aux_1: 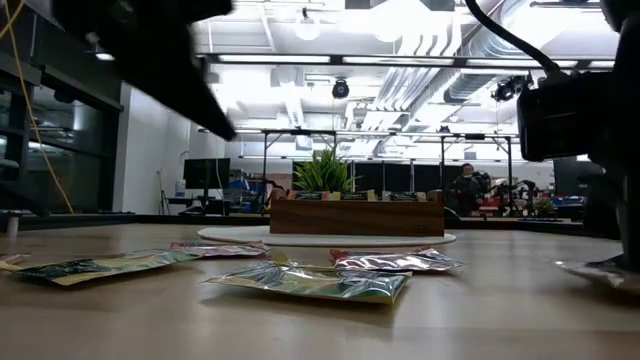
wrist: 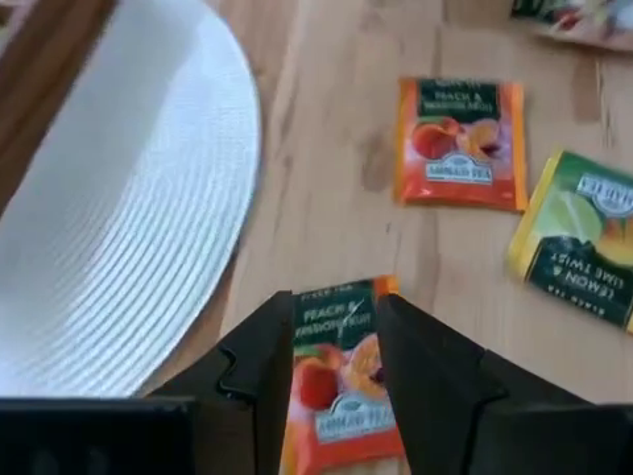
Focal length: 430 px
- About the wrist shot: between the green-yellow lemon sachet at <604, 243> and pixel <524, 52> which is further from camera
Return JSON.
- {"estimate": "pixel <524, 52>"}
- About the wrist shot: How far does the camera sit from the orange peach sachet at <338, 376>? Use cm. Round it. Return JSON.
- {"estimate_cm": 19}
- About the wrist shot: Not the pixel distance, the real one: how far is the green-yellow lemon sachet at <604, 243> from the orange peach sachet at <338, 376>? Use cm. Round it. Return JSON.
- {"estimate_cm": 13}
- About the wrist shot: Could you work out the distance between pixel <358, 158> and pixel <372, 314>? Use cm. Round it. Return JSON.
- {"estimate_cm": 9}
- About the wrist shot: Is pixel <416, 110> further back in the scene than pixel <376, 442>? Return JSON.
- {"estimate": true}
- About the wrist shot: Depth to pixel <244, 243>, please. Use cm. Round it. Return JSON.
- {"estimate_cm": 22}
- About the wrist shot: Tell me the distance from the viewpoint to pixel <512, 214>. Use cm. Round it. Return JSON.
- {"estimate_cm": 21}
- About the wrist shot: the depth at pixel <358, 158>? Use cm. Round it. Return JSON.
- {"estimate_cm": 23}
